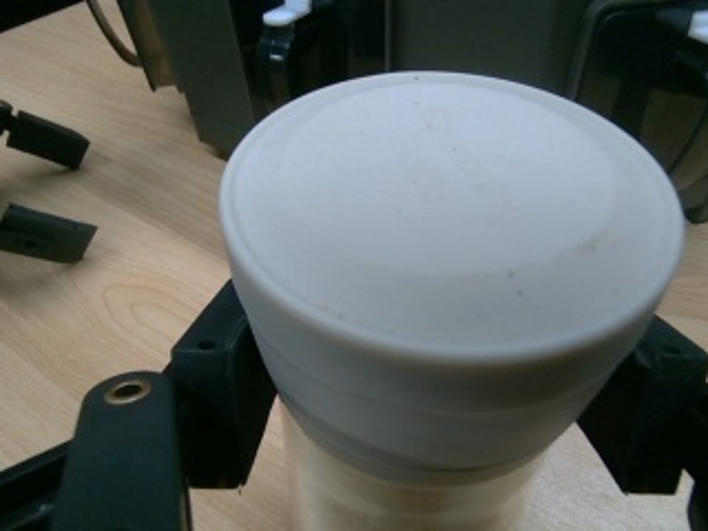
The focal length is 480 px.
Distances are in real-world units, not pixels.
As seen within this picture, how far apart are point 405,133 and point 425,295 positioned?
0.03 m

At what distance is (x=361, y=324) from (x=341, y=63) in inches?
5.82

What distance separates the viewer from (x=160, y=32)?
0.755 ft

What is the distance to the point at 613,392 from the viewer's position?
7.4 centimetres

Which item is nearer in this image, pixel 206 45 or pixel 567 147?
pixel 567 147

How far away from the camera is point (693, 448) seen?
6.6 centimetres

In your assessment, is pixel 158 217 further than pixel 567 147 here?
Yes

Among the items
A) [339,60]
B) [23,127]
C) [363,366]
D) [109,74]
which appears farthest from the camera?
[109,74]

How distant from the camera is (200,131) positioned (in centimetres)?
26.1

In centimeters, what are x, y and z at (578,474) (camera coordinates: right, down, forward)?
(7.0, 6.5, 14.7)

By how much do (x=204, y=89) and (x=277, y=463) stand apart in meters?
0.18

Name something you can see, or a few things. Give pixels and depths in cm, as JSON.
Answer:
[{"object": "lid", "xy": [452, 209], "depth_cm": 6.1}]

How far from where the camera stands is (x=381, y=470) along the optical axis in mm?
67

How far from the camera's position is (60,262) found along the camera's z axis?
216 millimetres

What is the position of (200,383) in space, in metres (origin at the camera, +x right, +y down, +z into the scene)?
(-0.022, 0.017, 0.070)

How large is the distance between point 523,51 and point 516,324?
0.385 feet

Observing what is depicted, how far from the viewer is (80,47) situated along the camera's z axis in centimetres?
40.6

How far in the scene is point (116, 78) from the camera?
35.8 cm
